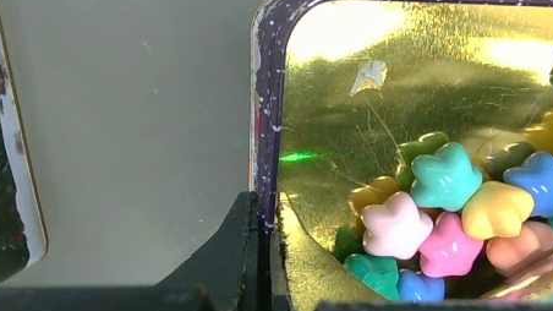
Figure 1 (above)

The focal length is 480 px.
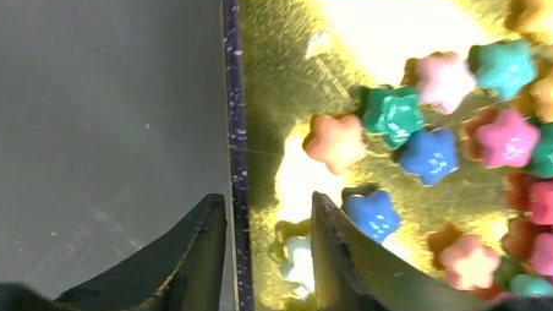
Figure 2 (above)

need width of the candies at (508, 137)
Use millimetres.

23 mm

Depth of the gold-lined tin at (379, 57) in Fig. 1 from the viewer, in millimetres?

148 mm

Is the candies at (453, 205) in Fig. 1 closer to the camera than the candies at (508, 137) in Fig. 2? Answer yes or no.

Yes

